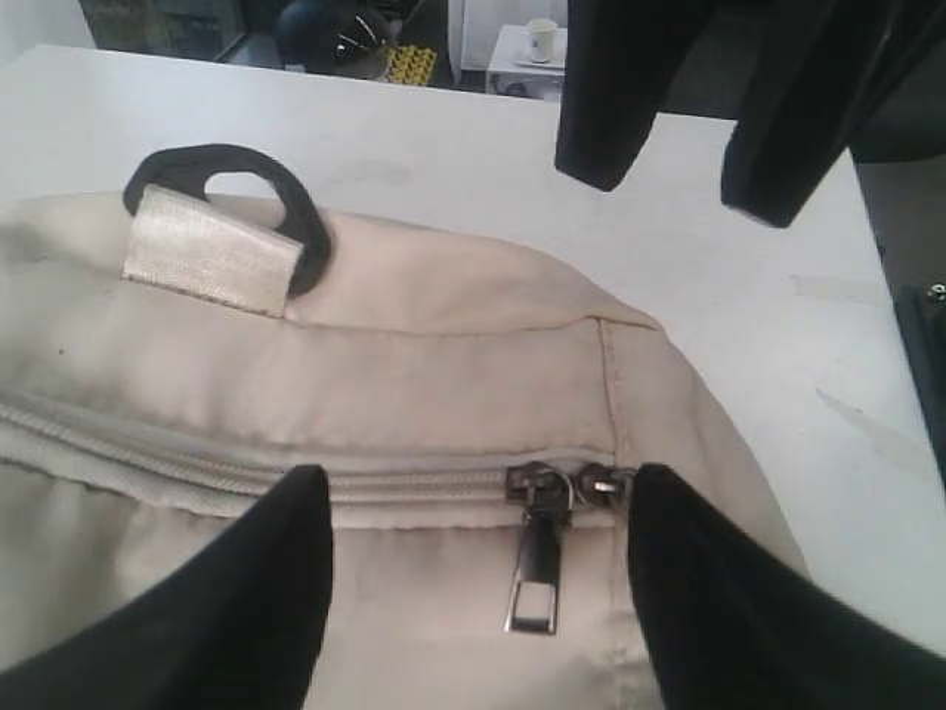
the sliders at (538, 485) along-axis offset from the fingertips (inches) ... 1.2
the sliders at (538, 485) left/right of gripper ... right
